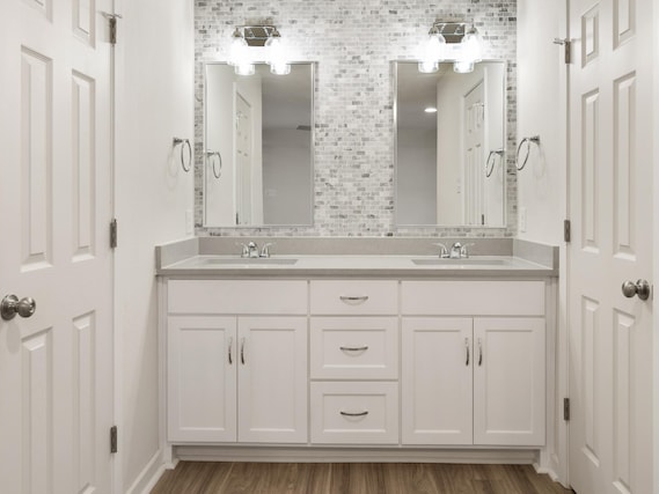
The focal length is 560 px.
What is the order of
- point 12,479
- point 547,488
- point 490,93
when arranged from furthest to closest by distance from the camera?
point 490,93 → point 547,488 → point 12,479

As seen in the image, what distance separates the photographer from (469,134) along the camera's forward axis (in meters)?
3.01

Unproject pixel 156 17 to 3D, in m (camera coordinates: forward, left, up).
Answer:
(2.47, 0.75, 0.99)

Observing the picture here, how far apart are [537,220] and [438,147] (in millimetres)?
696

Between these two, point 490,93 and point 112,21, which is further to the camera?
point 490,93

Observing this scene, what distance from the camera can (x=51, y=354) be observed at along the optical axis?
64.4 inches

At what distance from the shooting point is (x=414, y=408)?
248cm

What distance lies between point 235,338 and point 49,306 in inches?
39.0

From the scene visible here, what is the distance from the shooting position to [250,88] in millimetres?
3095

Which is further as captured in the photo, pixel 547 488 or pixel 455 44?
pixel 455 44

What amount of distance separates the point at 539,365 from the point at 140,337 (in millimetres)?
1683

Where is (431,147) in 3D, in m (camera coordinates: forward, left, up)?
(3.03, -0.55, 0.54)

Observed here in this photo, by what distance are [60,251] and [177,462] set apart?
1.34 m

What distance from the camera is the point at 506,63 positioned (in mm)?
3017

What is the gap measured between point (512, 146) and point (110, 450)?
2.38 m

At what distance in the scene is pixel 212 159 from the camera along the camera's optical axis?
3.11 metres

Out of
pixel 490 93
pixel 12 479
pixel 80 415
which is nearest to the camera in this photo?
pixel 12 479

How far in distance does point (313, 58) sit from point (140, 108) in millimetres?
1151

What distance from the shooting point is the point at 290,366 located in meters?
2.50

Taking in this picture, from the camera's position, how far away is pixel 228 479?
2.42 metres

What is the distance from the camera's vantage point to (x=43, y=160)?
1.60 meters

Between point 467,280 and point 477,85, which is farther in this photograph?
point 477,85

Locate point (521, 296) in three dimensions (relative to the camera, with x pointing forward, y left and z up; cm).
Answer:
(243, -83, -22)
